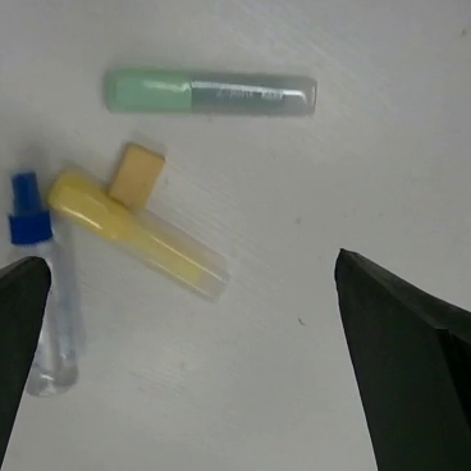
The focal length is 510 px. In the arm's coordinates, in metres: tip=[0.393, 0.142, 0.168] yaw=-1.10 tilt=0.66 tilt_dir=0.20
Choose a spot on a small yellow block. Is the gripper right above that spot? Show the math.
Small yellow block: pixel (142, 165)
Spot straight below the gripper: (147, 176)
Error right in the picture ≈ -0.002 m
Error up in the picture ≈ 0.007 m
Picture right, in the arm's axes = (cos(yaw), sin(yaw)) = (cos(-1.10), sin(-1.10)) = (0.454, -0.891)
Picture up, in the arm's axes = (-sin(yaw), cos(yaw)) = (0.891, 0.454)
Move = error right × picture right + error up × picture up = -0.002 × (0.454, -0.891) + 0.007 × (0.891, 0.454) = (0.005, 0.005) m
New position = tip + move = (0.393, 0.142) + (0.005, 0.005) = (0.398, 0.147) m
Distance to move = √(0.005² + 0.005²) = 0.007 m
Lined up (within 0.02 m)? 0.007 < 0.02, so yes
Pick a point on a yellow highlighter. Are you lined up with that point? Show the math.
Yellow highlighter: pixel (76, 197)
Spot straight below the gripper: (147, 176)
Error right in the picture ≈ -0.039 m
Error up in the picture ≈ -0.009 m
Picture right, in the arm's axes = (cos(yaw), sin(yaw)) = (cos(-1.10), sin(-1.10)) = (0.454, -0.891)
Picture up, in the arm's axes = (-sin(yaw), cos(yaw)) = (0.891, 0.454)
Move = error right × picture right + error up × picture up = -0.039 × (0.454, -0.891) + (-0.009) × (0.891, 0.454) = (-0.026, 0.031) m
New position = tip + move = (0.393, 0.142) + (-0.026, 0.031) = (0.367, 0.173) m
Distance to move = √((-0.026)² + 0.031²) = 0.040 m
Lined up (within 0.02 m)? 0.040 ≥ 0.02, so no
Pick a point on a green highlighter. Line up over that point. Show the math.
Green highlighter: pixel (133, 88)
Spot straight below the gripper: (147, 176)
Error right in the picture ≈ -0.005 m
Error up in the picture ≈ 0.049 m
Picture right, in the arm's axes = (cos(yaw), sin(yaw)) = (cos(-1.10), sin(-1.10)) = (0.454, -0.891)
Picture up, in the arm's axes = (-sin(yaw), cos(yaw)) = (0.891, 0.454)
Move = error right × picture right + error up × picture up = -0.005 × (0.454, -0.891) + 0.049 × (0.891, 0.454) = (0.041, 0.027) m
New position = tip + move = (0.393, 0.142) + (0.041, 0.027) = (0.434, 0.169) m
Distance to move = √(0.041² + 0.027²) = 0.049 m
Lined up to begin with (within 0.02 m)? 0.049 ≥ 0.02, so no
